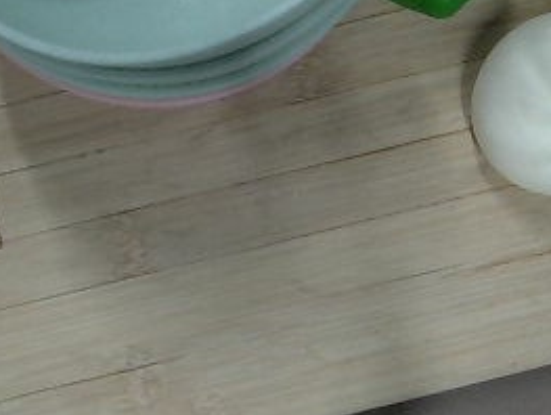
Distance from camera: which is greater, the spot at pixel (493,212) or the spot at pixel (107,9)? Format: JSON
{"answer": "spot at pixel (493,212)"}
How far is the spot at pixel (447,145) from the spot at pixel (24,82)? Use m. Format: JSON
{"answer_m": 0.147}
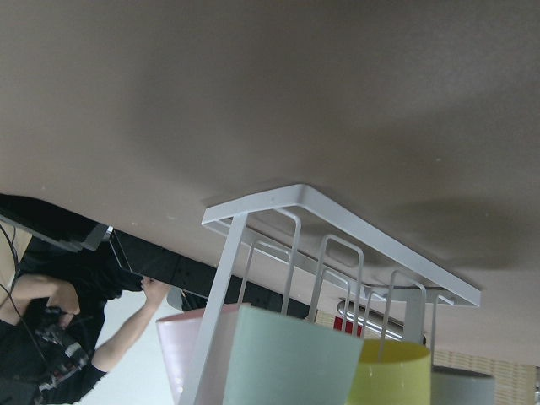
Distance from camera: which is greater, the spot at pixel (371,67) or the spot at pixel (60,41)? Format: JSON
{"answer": "spot at pixel (60,41)"}
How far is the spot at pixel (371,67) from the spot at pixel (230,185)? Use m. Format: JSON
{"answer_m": 0.158}
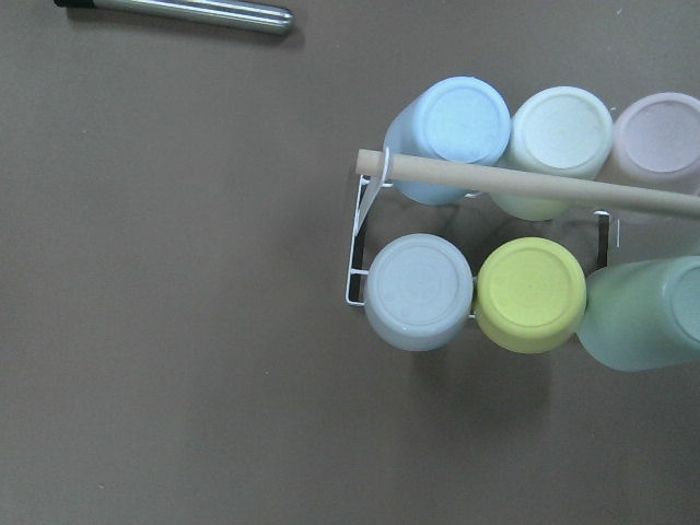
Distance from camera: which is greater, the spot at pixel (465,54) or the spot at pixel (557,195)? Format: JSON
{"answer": "spot at pixel (465,54)"}
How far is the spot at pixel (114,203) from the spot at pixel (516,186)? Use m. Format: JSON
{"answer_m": 0.328}
